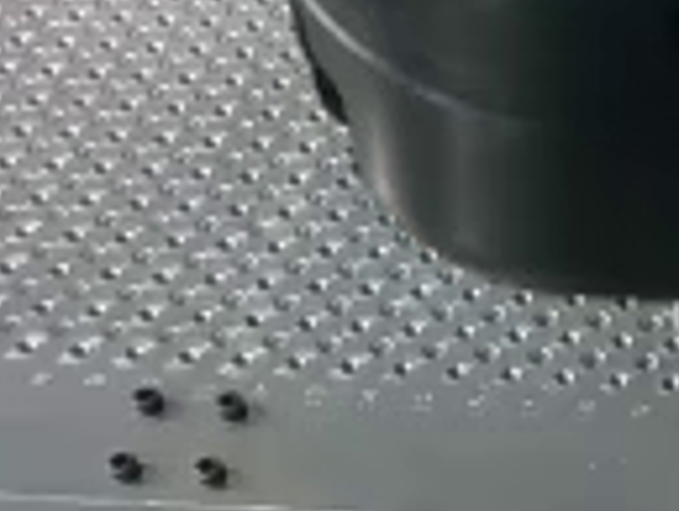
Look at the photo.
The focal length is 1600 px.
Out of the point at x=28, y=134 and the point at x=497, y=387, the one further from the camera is the point at x=28, y=134.
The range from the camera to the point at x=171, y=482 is 0.574 metres.
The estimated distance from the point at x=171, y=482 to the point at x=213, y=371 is 0.052 metres.
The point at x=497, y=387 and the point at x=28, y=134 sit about 0.248 metres from each other.
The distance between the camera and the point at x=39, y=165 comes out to 0.707 metres.
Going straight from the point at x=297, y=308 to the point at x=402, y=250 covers 0.049 metres.
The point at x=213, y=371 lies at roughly 0.609 metres from the camera.
